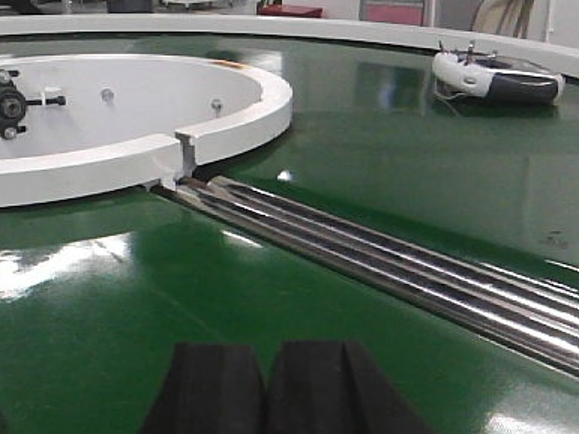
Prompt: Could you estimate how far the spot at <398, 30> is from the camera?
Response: The spot at <398, 30> sits about 59.6 inches away.

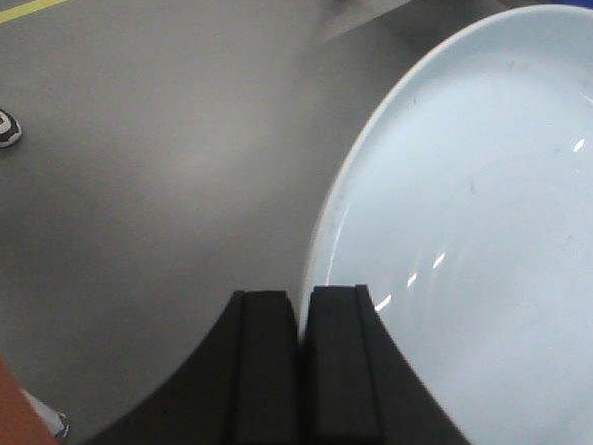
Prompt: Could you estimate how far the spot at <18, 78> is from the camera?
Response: The spot at <18, 78> sits about 59.7 inches away.

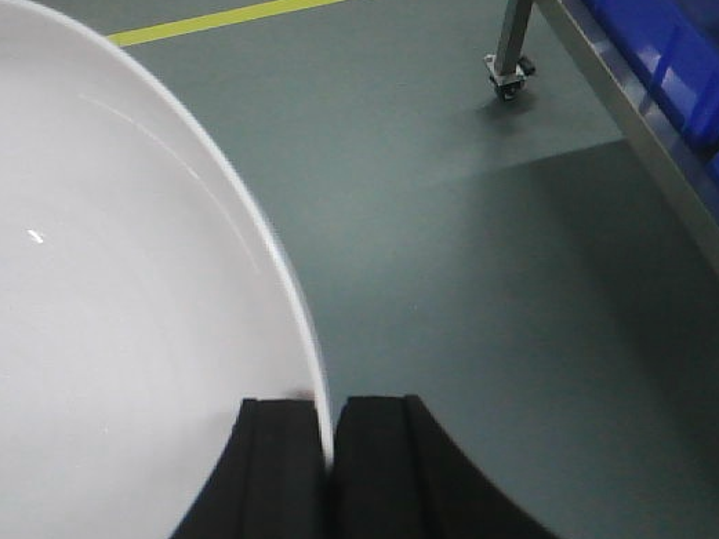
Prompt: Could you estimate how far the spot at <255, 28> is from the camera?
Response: The spot at <255, 28> sits about 78.5 inches away.

